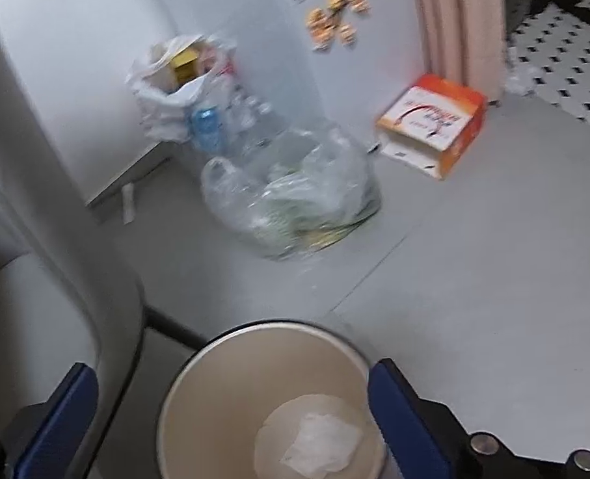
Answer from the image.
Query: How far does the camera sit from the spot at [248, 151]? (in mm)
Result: 957mm or so.
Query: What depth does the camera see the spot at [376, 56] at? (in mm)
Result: Its depth is about 889mm.
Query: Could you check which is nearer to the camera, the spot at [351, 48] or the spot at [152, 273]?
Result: It looks like the spot at [351, 48] is nearer.
